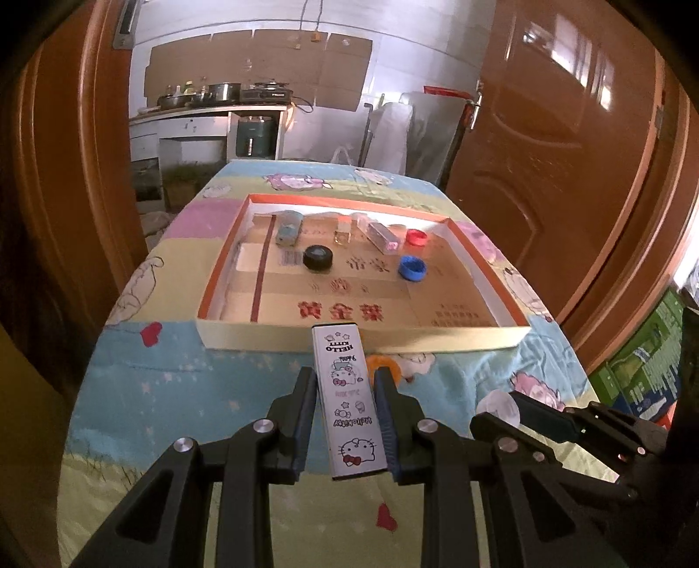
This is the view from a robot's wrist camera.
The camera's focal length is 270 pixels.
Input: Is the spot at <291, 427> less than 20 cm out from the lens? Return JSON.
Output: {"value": true}
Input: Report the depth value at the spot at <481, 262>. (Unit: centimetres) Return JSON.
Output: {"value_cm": 31}
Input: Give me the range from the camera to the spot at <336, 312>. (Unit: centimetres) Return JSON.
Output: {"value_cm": 24}
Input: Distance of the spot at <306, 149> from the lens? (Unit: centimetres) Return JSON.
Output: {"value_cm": 183}
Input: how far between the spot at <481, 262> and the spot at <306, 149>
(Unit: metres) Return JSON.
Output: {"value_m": 1.98}
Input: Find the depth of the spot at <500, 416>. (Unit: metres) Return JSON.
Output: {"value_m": 0.14}
